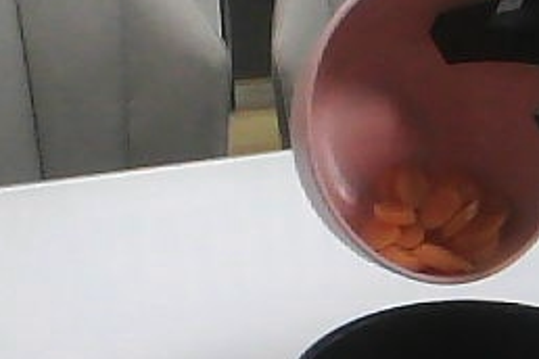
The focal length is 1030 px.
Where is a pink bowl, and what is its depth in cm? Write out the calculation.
Position in the image: (381, 103)
Opposite edges: (343, 5), (515, 259)
Span in the image = sqrt((515 - 343)^2 + (259 - 5)^2) = 307 px
Real span ≈ 12.9 cm
Depth = focal length * real span / span in the image = 1030 * 12.9 / 307 = 43.3 cm
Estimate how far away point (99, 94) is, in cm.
134.1
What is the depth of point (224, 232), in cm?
81.6
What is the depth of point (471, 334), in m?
0.513
